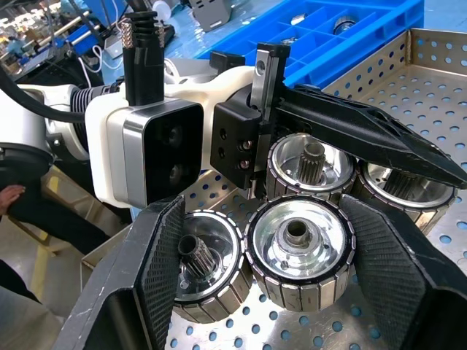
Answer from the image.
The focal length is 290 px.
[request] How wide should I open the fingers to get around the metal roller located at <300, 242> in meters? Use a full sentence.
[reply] The real width of the metal roller located at <300, 242> is roughly 0.034 m.
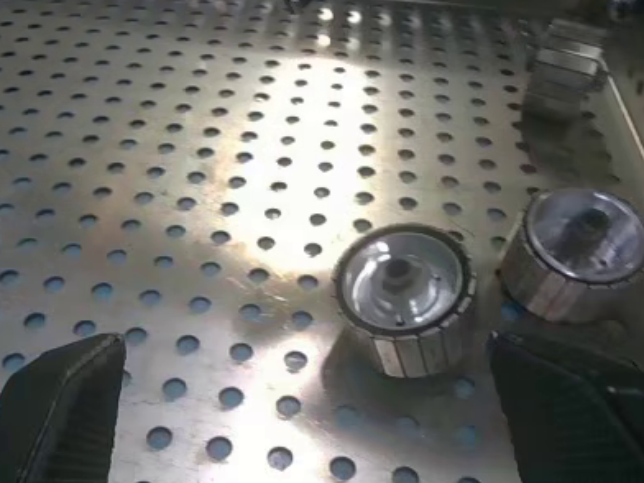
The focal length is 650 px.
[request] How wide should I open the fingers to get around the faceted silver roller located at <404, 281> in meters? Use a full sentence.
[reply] The real width of the faceted silver roller located at <404, 281> is roughly 0.032 m.
